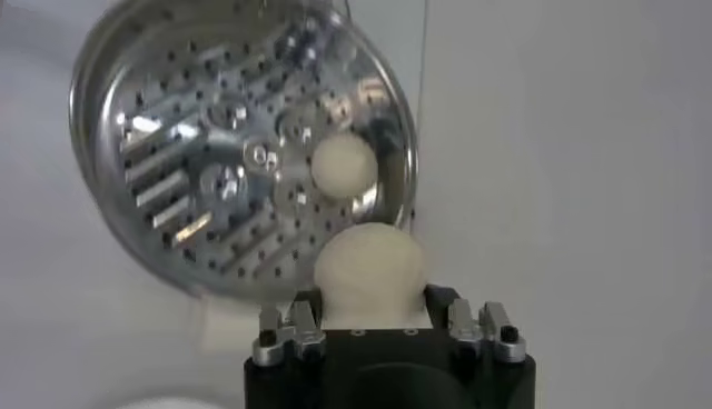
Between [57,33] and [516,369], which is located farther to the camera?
[57,33]

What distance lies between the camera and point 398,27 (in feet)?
2.377

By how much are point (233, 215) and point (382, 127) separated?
0.605 feet

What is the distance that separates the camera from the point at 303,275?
1.234ft

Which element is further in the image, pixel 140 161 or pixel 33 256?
pixel 33 256

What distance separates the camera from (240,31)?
39.4 centimetres

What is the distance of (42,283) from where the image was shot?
392mm

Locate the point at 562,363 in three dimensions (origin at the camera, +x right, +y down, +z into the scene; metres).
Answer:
(0.384, 0.287, 0.684)

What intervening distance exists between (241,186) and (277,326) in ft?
0.751

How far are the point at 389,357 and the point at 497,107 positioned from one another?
775mm

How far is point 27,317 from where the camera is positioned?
381 mm

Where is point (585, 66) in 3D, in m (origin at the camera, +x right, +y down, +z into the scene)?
(0.556, -0.356, 0.889)

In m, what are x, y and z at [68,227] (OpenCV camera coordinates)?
(-0.330, 0.018, 0.412)

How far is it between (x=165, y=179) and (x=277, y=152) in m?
0.111

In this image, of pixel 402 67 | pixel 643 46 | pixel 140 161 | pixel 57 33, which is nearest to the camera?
pixel 140 161

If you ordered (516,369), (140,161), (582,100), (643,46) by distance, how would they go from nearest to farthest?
(516,369), (140,161), (582,100), (643,46)

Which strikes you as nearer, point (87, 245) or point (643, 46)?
point (87, 245)

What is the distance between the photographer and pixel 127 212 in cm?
31.0

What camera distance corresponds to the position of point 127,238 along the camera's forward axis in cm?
30.5

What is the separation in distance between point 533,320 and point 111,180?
0.692 meters

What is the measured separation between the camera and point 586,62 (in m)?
0.894

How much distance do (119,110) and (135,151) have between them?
0.039 m

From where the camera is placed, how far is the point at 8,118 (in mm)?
406
